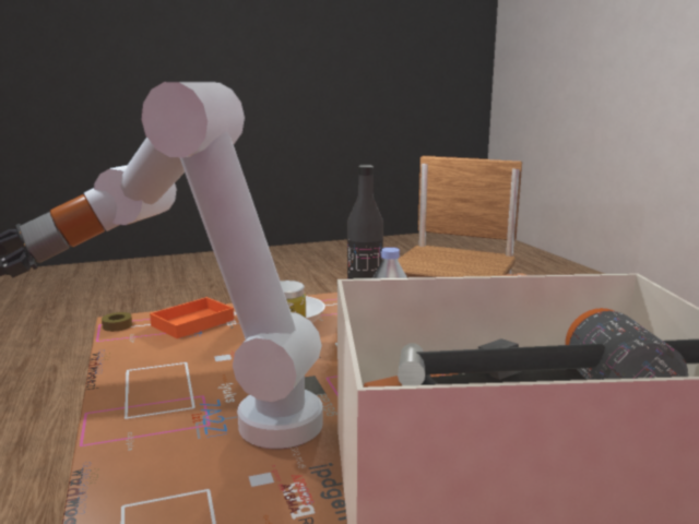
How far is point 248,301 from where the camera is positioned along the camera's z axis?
2.573 ft

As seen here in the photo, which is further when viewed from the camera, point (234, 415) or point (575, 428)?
point (234, 415)

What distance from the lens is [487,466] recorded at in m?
0.53

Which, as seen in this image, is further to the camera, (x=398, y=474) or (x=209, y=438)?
(x=209, y=438)

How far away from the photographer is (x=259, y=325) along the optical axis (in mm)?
790

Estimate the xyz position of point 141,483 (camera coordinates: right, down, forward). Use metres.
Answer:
(-0.250, 0.265, 0.740)

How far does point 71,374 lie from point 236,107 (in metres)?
2.10

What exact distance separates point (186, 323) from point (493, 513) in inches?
30.23

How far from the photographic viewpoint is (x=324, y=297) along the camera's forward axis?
138.9 cm

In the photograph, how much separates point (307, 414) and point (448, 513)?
0.32 metres

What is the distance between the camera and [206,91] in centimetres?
74.1

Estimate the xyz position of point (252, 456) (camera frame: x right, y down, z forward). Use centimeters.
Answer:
(-12.4, 25.1, 79.3)

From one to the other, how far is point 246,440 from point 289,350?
0.15m

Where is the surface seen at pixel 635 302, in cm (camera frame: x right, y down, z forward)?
(38.0, 5.4, 81.9)

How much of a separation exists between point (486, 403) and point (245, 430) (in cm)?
40.9

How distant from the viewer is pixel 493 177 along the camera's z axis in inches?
99.13

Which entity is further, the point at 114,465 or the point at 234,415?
the point at 234,415

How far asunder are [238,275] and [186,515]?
28.4 cm

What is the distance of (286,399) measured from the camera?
814mm

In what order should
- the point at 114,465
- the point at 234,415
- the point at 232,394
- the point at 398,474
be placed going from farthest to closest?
the point at 232,394 > the point at 234,415 > the point at 114,465 > the point at 398,474

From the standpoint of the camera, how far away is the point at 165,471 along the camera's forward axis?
2.504 ft

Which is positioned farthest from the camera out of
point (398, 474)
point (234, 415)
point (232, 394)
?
point (232, 394)

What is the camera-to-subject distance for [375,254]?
4.195 feet
